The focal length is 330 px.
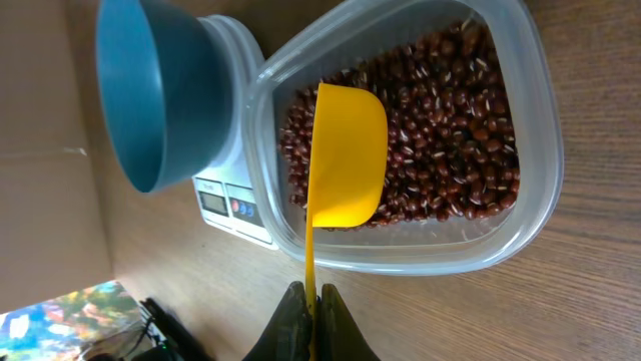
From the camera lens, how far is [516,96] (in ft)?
0.343

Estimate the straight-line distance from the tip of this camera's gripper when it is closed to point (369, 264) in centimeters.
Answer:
6.9

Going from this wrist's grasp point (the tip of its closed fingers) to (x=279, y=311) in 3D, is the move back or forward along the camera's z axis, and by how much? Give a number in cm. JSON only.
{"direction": "back", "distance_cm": 2.1}

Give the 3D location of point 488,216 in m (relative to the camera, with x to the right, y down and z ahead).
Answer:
(0.077, 0.016, 0.145)

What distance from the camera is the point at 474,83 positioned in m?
0.144

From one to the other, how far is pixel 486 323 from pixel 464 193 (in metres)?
0.092

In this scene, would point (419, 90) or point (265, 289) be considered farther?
point (265, 289)

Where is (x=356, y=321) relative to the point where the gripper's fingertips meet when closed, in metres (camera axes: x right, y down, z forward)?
(0.032, 0.083, 0.175)

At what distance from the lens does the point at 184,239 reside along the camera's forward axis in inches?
20.18

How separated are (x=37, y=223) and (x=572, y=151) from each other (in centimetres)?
113.4

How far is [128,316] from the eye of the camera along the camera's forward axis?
2.540 metres

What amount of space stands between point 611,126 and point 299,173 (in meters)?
0.156

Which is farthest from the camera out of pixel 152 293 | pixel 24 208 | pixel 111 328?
pixel 111 328

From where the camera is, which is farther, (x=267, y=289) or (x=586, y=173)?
(x=267, y=289)

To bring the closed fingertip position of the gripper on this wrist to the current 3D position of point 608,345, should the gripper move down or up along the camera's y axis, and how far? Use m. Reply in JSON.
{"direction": "down", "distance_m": 0.043}

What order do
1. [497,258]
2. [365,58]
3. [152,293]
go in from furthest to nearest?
[152,293]
[365,58]
[497,258]

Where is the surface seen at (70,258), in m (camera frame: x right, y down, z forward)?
(-0.709, 0.225, 0.924)

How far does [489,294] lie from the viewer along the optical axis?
188 mm

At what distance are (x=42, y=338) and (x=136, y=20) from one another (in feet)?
9.357

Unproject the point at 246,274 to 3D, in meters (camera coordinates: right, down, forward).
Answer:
(-0.085, 0.113, 0.388)

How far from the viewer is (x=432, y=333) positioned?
8.67 inches

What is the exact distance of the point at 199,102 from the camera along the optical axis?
9.50 inches

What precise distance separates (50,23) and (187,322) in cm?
85.1

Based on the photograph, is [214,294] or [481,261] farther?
[214,294]

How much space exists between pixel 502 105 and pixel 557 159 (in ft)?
0.134

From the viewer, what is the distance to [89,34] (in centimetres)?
72.0

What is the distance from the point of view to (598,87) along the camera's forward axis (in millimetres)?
140
